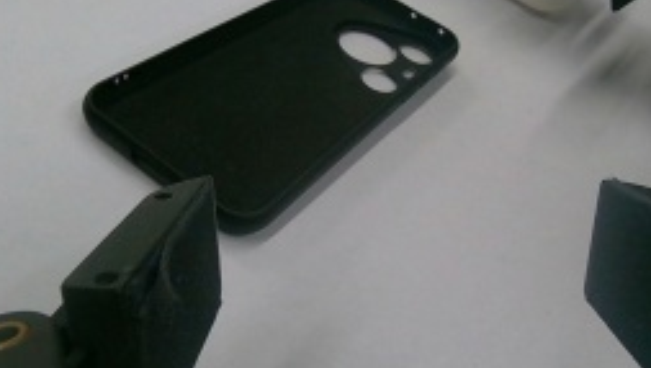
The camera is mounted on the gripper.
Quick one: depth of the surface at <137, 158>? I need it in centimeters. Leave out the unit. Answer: 19
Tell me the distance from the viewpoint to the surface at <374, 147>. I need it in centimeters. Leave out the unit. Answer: 23
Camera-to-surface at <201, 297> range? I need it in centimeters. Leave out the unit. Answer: 9
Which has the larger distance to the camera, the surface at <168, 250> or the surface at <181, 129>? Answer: surface at <181, 129>
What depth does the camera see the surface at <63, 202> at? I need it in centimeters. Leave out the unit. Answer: 17
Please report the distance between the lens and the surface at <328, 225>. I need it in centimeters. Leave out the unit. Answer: 19
